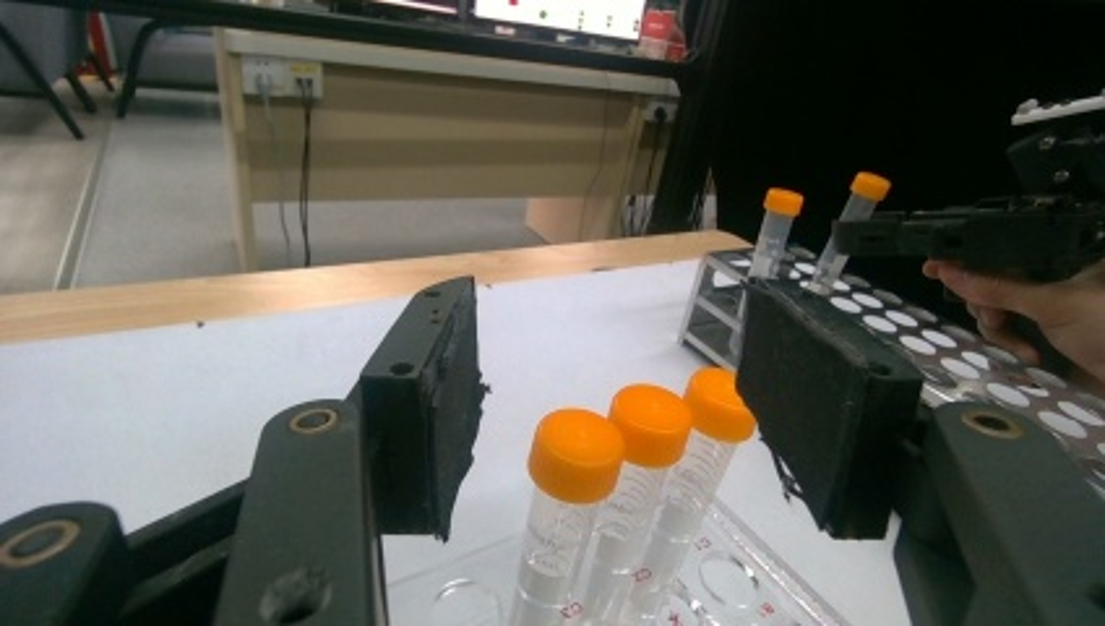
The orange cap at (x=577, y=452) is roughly 2.0cm across.
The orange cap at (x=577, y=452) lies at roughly 12.3cm from the camera.
